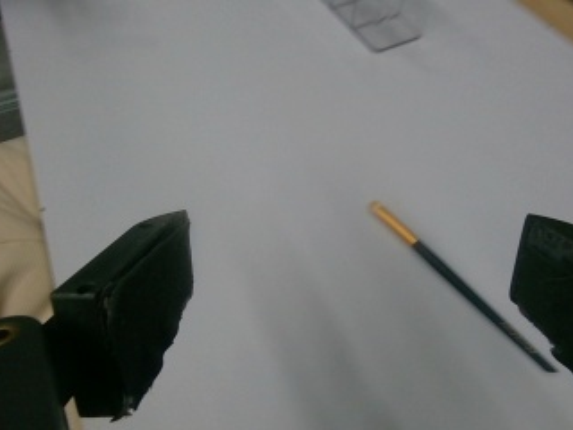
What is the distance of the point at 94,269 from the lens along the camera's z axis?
0.07 metres

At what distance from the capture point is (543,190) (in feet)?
0.92

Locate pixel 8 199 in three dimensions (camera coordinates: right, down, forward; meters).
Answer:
(-0.237, -0.013, 0.346)

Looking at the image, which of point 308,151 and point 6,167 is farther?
point 6,167

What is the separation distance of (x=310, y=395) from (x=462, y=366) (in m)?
0.09

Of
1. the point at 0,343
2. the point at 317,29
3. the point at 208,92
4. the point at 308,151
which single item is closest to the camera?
the point at 0,343

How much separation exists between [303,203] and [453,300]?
120 mm

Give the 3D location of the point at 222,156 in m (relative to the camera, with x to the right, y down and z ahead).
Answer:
(-0.049, -0.045, 0.308)

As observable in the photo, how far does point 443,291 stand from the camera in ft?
0.80

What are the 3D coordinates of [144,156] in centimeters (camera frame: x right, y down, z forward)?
(-11.0, -4.5, 31.0)

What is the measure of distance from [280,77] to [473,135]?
17.6 centimetres

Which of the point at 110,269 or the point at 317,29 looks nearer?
the point at 110,269

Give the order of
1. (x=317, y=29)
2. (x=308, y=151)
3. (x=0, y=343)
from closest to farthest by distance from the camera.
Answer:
1. (x=0, y=343)
2. (x=308, y=151)
3. (x=317, y=29)

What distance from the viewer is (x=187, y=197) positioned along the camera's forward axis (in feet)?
0.95

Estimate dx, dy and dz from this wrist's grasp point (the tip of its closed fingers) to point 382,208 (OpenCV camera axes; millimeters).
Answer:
(52, -11, 161)

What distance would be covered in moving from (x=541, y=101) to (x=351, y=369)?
0.29 m

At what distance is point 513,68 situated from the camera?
1.166 feet

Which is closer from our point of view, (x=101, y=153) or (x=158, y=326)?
(x=158, y=326)

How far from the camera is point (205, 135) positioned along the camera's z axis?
0.32 metres

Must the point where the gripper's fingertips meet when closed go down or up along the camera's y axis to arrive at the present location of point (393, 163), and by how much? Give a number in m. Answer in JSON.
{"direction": "up", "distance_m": 0.046}

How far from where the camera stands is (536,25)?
39.0 centimetres

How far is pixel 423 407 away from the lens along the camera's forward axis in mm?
209

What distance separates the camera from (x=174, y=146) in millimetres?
315

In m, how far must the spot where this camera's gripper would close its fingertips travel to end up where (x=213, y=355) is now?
0.15

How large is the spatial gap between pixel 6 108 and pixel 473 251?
149.7 centimetres

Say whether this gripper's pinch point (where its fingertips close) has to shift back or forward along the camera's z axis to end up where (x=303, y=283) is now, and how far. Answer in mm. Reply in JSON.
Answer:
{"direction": "forward", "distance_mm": 139}

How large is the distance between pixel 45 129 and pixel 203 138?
130mm
